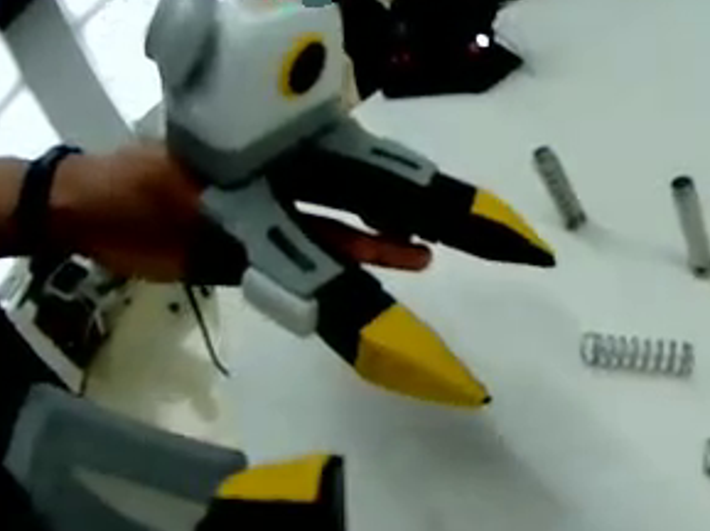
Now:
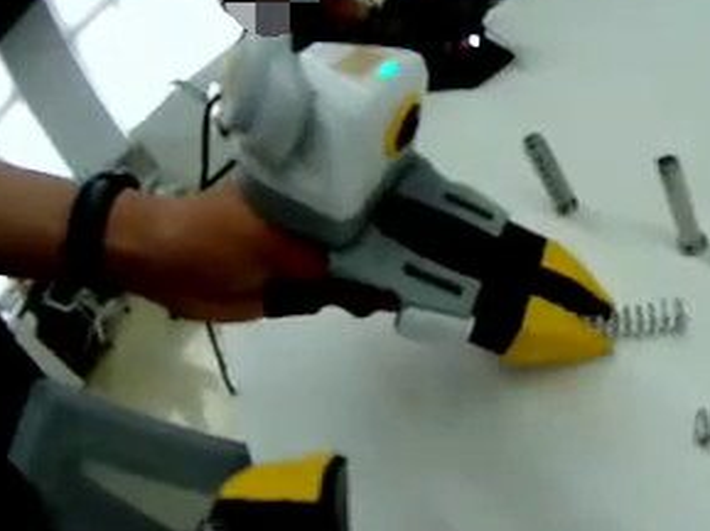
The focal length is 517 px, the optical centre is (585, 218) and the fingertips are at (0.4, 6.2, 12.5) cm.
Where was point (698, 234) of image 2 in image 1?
out of view
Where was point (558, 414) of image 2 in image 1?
[565, 436]
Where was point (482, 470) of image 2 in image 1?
[484, 482]
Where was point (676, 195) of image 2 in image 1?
[690, 217]
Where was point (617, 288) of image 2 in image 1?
[625, 309]
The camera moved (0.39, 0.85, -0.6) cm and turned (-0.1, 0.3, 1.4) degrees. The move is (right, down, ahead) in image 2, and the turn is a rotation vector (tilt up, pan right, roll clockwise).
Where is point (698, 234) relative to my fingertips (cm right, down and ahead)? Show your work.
In image 1: out of view, so can't triangulate
Estimated depth ≈ 26.4 cm
Right of the camera = (x − centre x) × depth / focal length = (698 − 585) × 26.4 / 517 = 5.8 cm
Down from the camera = (y − centre y) × depth / focal length = (234 − 218) × 26.4 / 517 = 0.8 cm
From the fingertips = (right, down, depth) − fingertips = (5.8, 0.8, 26.4) − (0.4, 6.2, 12.5) = (5.4, -5.4, 13.9) cm
If I closed now, would that point be between the fingertips? no
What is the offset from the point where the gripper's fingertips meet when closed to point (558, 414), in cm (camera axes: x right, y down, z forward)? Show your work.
In image 1: (565, 436)
Lens distortion: too large to triangulate
Estimated depth ≈ 22.4 cm
Right of the camera ≈ -1.2 cm
Down from the camera ≈ 8.9 cm
From the fingertips = (right, down, depth) − fingertips = (-1.2, 8.9, 22.4) − (0.4, 6.2, 12.5) = (-1.6, 2.7, 9.9) cm
If I closed now, would that point be between the fingertips? no
